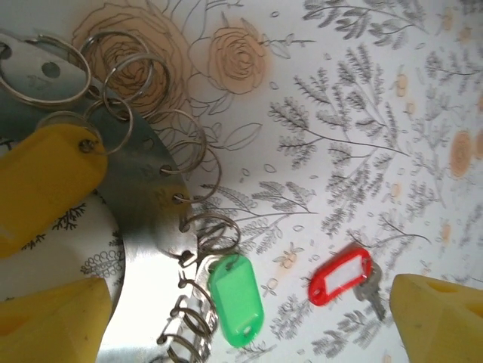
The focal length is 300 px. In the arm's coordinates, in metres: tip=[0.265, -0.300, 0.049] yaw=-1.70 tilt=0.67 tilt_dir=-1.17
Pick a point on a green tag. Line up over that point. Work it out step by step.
Green tag: pixel (235, 299)
Going straight down, the gripper lands at: (202, 256)
Error right in the image ≈ 0.014 m
Error up in the image ≈ -0.021 m
Image right, in the arm's axes = (cos(yaw), sin(yaw)) = (cos(-1.70), sin(-1.70)) = (-0.129, -0.992)
Image up, in the arm's axes = (-sin(yaw), cos(yaw)) = (0.992, -0.129)
Move = error right * image right + error up * image up = 0.014 * (-0.129, -0.992) + (-0.021) * (0.992, -0.129) = (-0.023, -0.011) m
Goal = tip + move = (0.265, -0.300) + (-0.023, -0.011) = (0.242, -0.311) m
Length of the move = sqrt((-0.023)^2 + (-0.011)^2) = 0.025 m
Lined up before moving (within 0.02 m)? 0.025 >= 0.02, so no
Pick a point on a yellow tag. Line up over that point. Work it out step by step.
Yellow tag: pixel (45, 181)
Going straight down, the gripper lands at: (202, 256)
Error right in the image ≈ -0.051 m
Error up in the image ≈ 0.037 m
Image right, in the arm's axes = (cos(yaw), sin(yaw)) = (cos(-1.70), sin(-1.70)) = (-0.129, -0.992)
Image up, in the arm's axes = (-sin(yaw), cos(yaw)) = (0.992, -0.129)
Move = error right * image right + error up * image up = -0.051 * (-0.129, -0.992) + 0.037 * (0.992, -0.129) = (0.043, 0.046) m
Goal = tip + move = (0.265, -0.300) + (0.043, 0.046) = (0.308, -0.254) m
Length of the move = sqrt(0.043^2 + 0.046^2) = 0.063 m
Lined up before moving (within 0.02 m)? 0.063 >= 0.02, so no
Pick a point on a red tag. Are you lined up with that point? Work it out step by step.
Red tag: pixel (339, 276)
Going straight down, the gripper lands at: (202, 256)
Error right in the image ≈ 0.087 m
Error up in the image ≈ -0.032 m
Image right, in the arm's axes = (cos(yaw), sin(yaw)) = (cos(-1.70), sin(-1.70)) = (-0.129, -0.992)
Image up, in the arm's axes = (-sin(yaw), cos(yaw)) = (0.992, -0.129)
Move = error right * image right + error up * image up = 0.087 * (-0.129, -0.992) + (-0.032) * (0.992, -0.129) = (-0.043, -0.082) m
Goal = tip + move = (0.265, -0.300) + (-0.043, -0.082) = (0.222, -0.382) m
Length of the move = sqrt((-0.043)^2 + (-0.082)^2) = 0.093 m
Lined up (within 0.02 m)? 0.093 >= 0.02, so no
